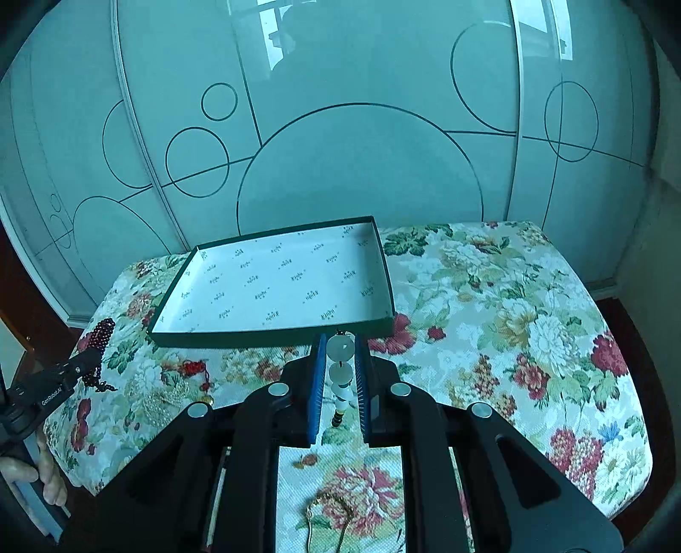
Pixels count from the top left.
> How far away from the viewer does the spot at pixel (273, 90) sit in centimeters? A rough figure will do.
Estimated at 34 cm.
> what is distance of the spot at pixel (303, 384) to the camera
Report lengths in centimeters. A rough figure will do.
It's about 9 cm away.
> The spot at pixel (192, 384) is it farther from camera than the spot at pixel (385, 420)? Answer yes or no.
Yes
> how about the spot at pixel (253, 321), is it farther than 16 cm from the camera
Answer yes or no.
Yes
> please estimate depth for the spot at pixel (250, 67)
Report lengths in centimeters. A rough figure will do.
Somewhere near 30 cm.
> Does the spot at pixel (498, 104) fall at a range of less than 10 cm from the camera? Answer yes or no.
No
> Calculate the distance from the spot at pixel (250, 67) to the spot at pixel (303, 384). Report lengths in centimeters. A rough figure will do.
45 cm
